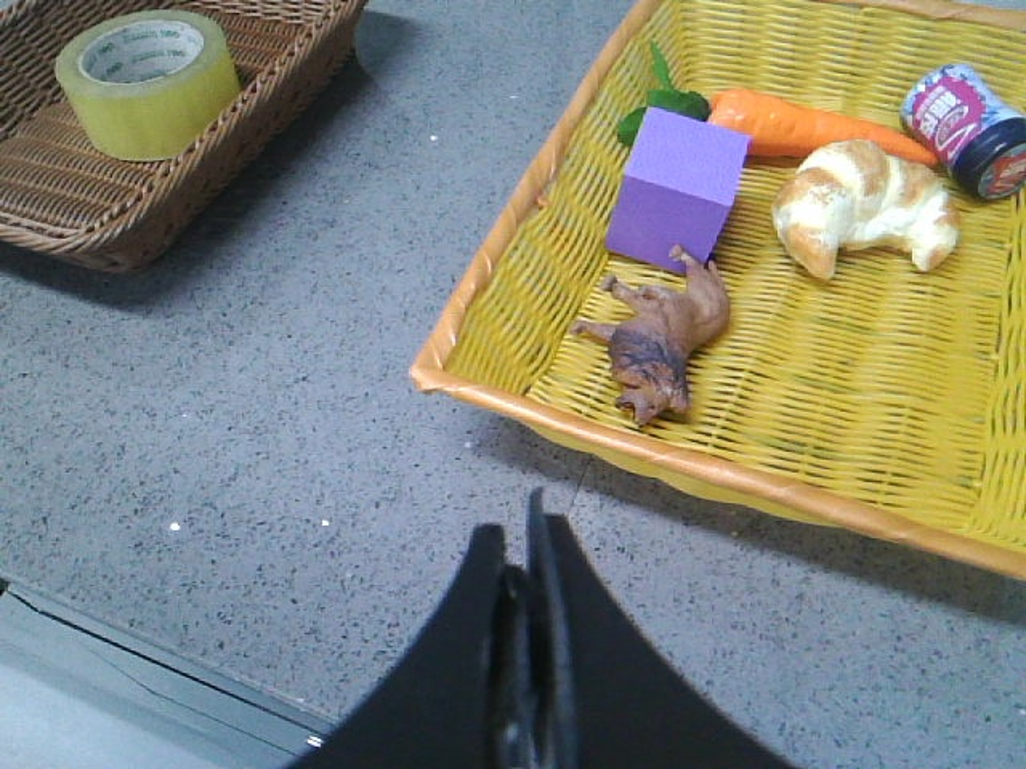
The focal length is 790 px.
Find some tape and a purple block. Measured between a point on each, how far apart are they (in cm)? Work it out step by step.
Tape: at (137, 104), depth ≈ 50.5 cm
Purple block: at (685, 161), depth ≈ 42.6 cm
Offset across the image ≈ 33.5 cm
Depth offset = 50.5 - 42.6 = 7.9 cm
Total distance = √(offset across the image² + depth offset²) = √(33.5² + 7.9²) = 34.4 cm
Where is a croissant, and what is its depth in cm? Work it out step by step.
Location: (853, 199)
Edges: (858, 139), (868, 248)
Apparent size = √((868 - 858)² + (248 - 139)²) = 109 px
Actual size ≈ 6.1 cm
Depth = focal length × actual size / apparent size = 790 × 6.1 / 109 = 44.2 cm
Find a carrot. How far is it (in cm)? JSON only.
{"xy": [786, 128], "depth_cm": 48.5}
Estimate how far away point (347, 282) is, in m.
0.481
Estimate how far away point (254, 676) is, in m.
0.339
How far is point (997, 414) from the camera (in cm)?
38.6
